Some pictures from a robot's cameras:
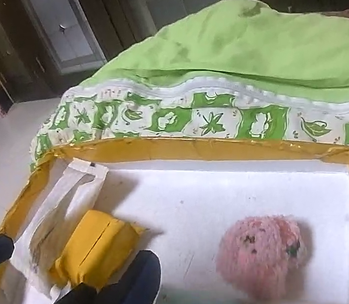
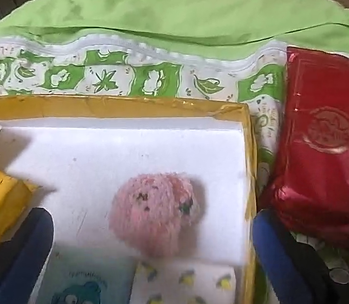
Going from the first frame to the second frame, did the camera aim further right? Yes.
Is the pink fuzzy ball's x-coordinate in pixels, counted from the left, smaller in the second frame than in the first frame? Yes.
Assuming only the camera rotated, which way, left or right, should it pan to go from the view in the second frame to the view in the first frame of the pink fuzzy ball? Left.
